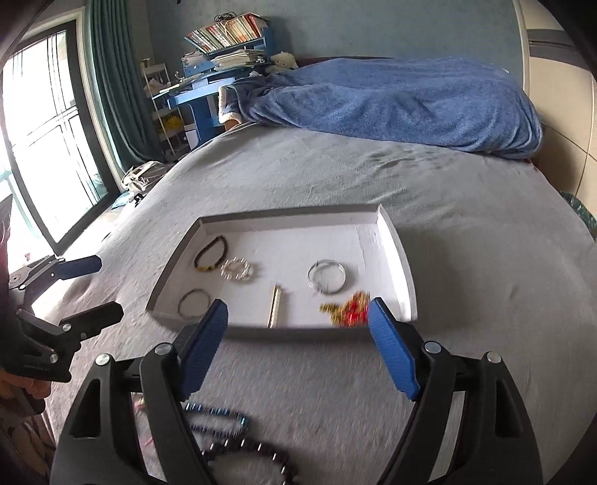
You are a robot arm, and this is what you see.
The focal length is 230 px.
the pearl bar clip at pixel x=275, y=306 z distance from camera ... 25 centimetres
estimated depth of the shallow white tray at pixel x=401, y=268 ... 24 centimetres
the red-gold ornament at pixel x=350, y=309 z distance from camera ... 22 centimetres
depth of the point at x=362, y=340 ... 21 centimetres
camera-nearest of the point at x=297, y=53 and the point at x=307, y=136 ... The point at x=307, y=136
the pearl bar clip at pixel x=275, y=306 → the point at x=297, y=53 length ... 173 centimetres
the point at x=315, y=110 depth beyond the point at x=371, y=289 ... 55 centimetres
